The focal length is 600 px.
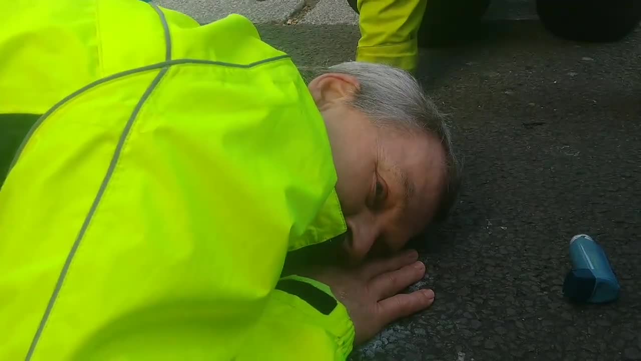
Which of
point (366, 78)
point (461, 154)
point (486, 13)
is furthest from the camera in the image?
point (486, 13)

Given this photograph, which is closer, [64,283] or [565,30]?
[64,283]

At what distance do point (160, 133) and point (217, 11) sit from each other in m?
1.96

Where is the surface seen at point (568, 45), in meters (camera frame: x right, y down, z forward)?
(0.76, -0.41, 1.84)

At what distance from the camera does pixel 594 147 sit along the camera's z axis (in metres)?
1.24

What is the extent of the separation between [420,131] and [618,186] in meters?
0.43

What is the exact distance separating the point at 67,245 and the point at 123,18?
29 centimetres

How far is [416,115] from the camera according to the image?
952 mm

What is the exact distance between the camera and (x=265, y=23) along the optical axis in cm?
224

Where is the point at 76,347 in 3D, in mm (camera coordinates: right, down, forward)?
(-214, 147, 527)

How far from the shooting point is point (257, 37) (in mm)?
874

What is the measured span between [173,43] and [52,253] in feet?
0.87

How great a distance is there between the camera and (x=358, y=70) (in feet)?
3.37

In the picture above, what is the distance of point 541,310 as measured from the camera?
33.7 inches

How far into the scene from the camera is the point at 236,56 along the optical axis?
77 centimetres

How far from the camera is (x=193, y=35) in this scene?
70cm

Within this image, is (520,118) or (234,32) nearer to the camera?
(234,32)

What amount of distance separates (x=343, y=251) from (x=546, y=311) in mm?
303

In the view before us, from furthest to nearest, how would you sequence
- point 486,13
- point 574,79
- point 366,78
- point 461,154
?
point 486,13
point 574,79
point 461,154
point 366,78

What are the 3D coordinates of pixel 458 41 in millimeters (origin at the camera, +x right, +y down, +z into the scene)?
(449, -452, 1948)

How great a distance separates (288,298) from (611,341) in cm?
44

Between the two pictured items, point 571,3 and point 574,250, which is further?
point 571,3

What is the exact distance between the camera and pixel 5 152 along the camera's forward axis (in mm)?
616
